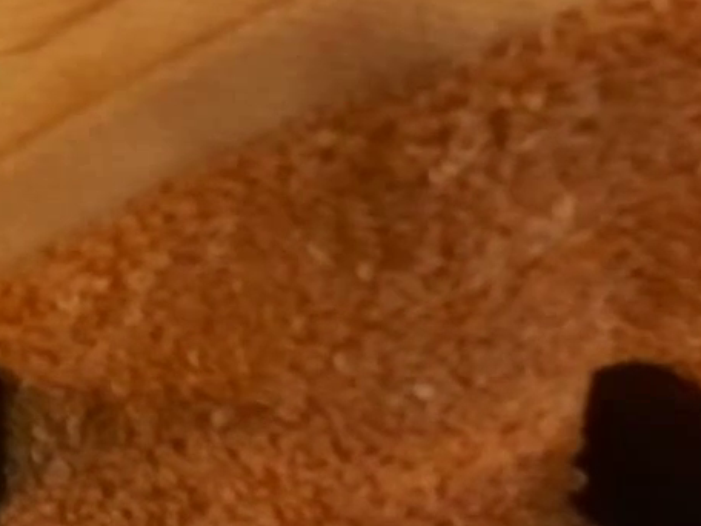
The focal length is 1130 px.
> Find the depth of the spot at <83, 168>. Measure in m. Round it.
roughly 0.13 m
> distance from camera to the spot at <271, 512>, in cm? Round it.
roughly 14 cm
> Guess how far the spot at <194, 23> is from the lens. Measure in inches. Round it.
roughly 5 in
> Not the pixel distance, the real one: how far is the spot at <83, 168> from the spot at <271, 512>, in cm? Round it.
roughly 5 cm
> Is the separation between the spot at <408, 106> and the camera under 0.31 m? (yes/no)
yes
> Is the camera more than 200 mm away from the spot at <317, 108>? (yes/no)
no
